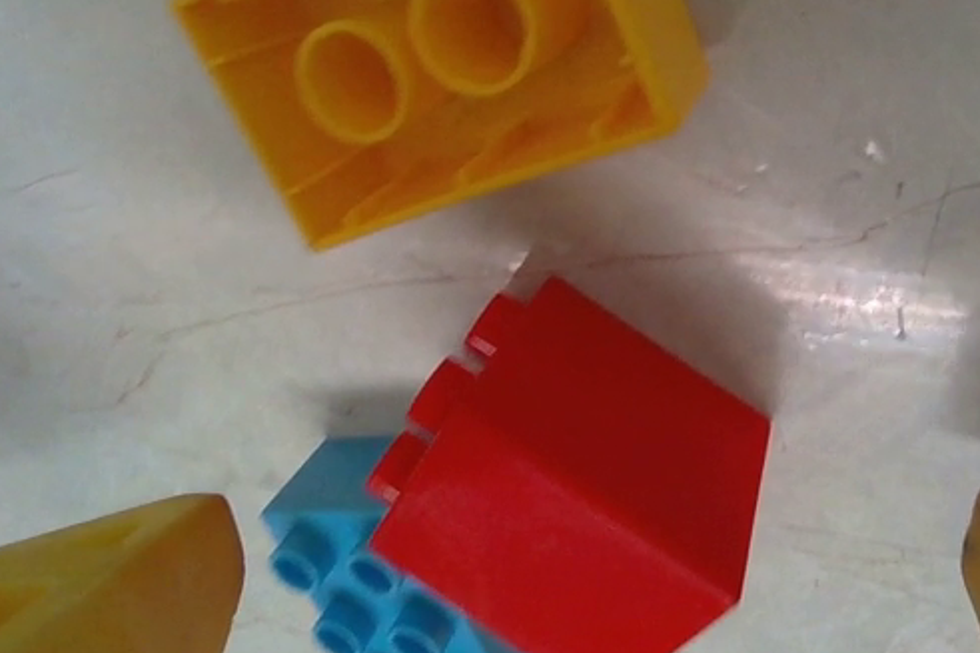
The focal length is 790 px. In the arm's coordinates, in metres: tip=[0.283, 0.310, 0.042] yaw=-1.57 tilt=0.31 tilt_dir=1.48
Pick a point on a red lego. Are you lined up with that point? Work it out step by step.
Red lego: pixel (579, 532)
Spot straight below the gripper: (600, 534)
Error right in the image ≈ -0.001 m
Error up in the image ≈ 0.003 m
Image right, in the arm's axes = (cos(yaw), sin(yaw)) = (cos(-1.57), sin(-1.57)) = (0.001, -1.000)
Image up, in the arm's axes = (-sin(yaw), cos(yaw)) = (1.000, 0.001)
Move = error right × image right + error up × image up = -0.001 × (0.001, -1.000) + 0.003 × (1.000, 0.001) = (0.003, 0.001) m
Goal = tip + move = (0.283, 0.310) + (0.003, 0.001) = (0.286, 0.311) m
Length of the move = √(0.003² + 0.001²) = 0.003 m
Lined up (within 0.02 m)? 0.003 < 0.02, so yes
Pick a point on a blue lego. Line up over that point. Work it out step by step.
Blue lego: pixel (350, 626)
Spot straight below the gripper: (600, 534)
Error right in the image ≈ -0.046 m
Error up in the image ≈ -0.042 m
Image right, in the arm's axes = (cos(yaw), sin(yaw)) = (cos(-1.57), sin(-1.57)) = (0.001, -1.000)
Image up, in the arm's axes = (-sin(yaw), cos(yaw)) = (1.000, 0.001)
Move = error right × image right + error up × image up = -0.046 × (0.001, -1.000) + (-0.042) × (1.000, 0.001) = (-0.042, 0.046) m
Goal = tip + move = (0.283, 0.310) + (-0.042, 0.046) = (0.241, 0.356) m
Length of the move = √((-0.042)² + 0.046²) = 0.062 m
Lined up before moving (within 0.02 m)? 0.062 ≥ 0.02, so no
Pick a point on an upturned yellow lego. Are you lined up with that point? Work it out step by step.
Upturned yellow lego: pixel (448, 4)
Spot straight below the gripper: (600, 534)
Error right in the image ≈ -0.017 m
Error up in the image ≈ 0.059 m
Image right, in the arm's axes = (cos(yaw), sin(yaw)) = (cos(-1.57), sin(-1.57)) = (0.001, -1.000)
Image up, in the arm's axes = (-sin(yaw), cos(yaw)) = (1.000, 0.001)
Move = error right × image right + error up × image up = -0.017 × (0.001, -1.000) + 0.059 × (1.000, 0.001) = (0.059, 0.017) m
Goal = tip + move = (0.283, 0.310) + (0.059, 0.017) = (0.342, 0.327) m
Length of the move = √(0.059² + 0.017²) = 0.061 m
Lined up (within 0.02 m)? 0.061 ≥ 0.02, so no
